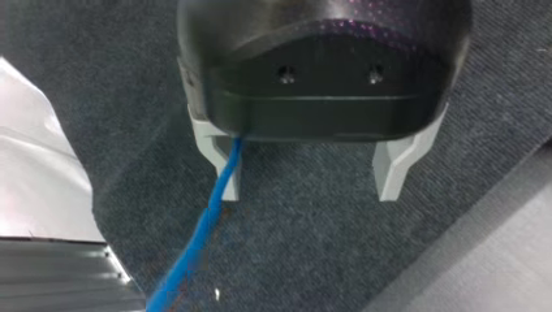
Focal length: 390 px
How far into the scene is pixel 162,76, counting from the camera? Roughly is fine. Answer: ~55 centimetres
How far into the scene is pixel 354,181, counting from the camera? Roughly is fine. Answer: ~41 centimetres
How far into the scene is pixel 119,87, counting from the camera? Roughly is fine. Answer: ~59 centimetres
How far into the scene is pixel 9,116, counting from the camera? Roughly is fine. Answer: ~51 centimetres
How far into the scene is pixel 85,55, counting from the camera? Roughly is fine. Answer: ~63 centimetres
